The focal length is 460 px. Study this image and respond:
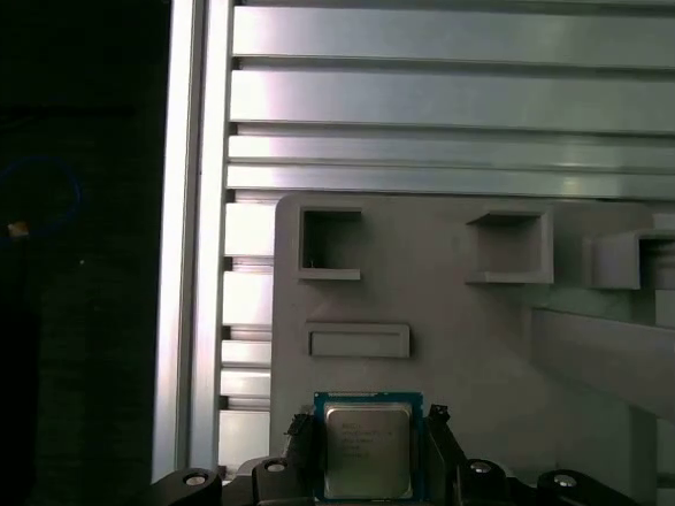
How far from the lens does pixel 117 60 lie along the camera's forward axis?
1148mm

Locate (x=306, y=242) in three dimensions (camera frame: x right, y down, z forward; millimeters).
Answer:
(-16, -6, 233)

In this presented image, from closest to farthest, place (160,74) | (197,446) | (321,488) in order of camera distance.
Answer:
(321,488), (197,446), (160,74)

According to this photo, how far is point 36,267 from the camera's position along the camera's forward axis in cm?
112.4

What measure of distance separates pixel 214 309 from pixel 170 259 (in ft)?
0.128

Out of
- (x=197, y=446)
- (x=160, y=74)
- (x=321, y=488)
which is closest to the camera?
(x=321, y=488)

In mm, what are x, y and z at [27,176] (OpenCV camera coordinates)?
(-779, -192, 1137)

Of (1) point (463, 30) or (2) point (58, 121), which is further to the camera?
(2) point (58, 121)

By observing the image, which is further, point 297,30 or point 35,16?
point 35,16

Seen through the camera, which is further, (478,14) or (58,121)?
(58,121)

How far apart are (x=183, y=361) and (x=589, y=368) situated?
21.1 centimetres

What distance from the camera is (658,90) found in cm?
27.0

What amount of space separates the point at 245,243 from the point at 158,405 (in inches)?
4.18

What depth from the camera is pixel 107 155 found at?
3.728ft

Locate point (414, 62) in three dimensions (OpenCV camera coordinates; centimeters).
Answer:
(4.6, -11.5, 27.3)

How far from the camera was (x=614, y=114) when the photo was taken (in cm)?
26.9

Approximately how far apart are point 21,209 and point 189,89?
1111 mm

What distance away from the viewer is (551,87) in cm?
27.0

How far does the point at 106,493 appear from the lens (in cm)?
109.8

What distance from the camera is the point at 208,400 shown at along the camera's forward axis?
0.863 feet

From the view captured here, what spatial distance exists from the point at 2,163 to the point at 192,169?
116.2cm

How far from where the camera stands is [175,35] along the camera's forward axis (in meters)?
0.272

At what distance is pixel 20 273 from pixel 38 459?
17.99 inches
